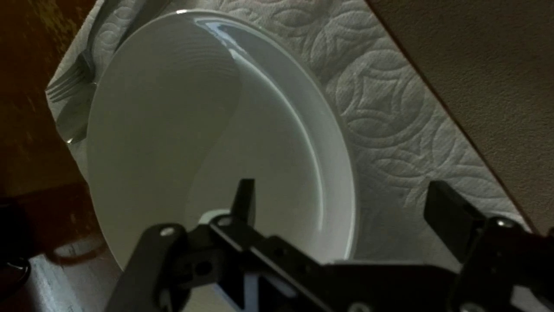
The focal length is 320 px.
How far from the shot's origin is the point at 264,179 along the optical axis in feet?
0.69

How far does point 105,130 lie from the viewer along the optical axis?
235 mm

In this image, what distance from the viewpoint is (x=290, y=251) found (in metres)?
0.09

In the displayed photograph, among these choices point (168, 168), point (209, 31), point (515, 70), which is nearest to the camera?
point (515, 70)

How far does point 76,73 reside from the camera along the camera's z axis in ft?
0.95

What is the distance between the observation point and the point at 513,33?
0.15 meters

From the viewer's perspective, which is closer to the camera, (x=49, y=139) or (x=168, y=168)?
(x=168, y=168)

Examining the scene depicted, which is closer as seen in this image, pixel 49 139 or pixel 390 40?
pixel 390 40

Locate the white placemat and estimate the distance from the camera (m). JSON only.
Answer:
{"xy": [381, 95], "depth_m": 0.175}

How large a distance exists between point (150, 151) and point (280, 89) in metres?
0.12

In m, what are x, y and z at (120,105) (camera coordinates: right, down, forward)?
(-0.114, -0.037, 0.228)

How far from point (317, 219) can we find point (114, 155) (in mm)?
160

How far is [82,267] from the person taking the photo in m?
0.35

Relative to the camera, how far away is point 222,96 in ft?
0.69

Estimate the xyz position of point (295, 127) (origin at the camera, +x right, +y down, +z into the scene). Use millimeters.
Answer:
(10, -18, 193)

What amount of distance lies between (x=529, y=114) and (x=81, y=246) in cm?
40.0

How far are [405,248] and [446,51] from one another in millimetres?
109

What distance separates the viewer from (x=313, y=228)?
0.20m
